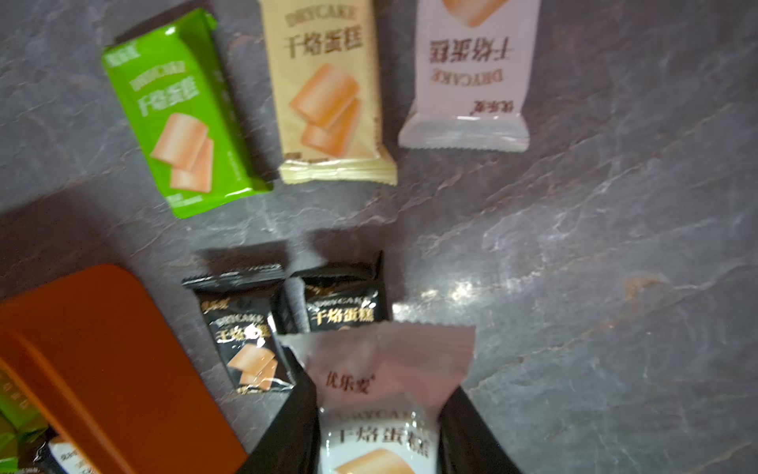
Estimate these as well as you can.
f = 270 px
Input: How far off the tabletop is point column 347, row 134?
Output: 0.015 m.
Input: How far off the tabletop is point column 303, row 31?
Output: 0.016 m.
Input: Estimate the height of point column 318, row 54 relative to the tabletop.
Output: 0.015 m.
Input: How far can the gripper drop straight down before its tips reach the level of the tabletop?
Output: 0.059 m.
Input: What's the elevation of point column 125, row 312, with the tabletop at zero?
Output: 0.016 m.
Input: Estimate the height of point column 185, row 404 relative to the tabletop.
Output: 0.017 m.
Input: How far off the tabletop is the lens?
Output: 0.133 m.
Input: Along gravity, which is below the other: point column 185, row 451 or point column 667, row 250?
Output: Point column 667, row 250.
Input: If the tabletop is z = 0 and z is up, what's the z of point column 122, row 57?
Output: 0.015 m.
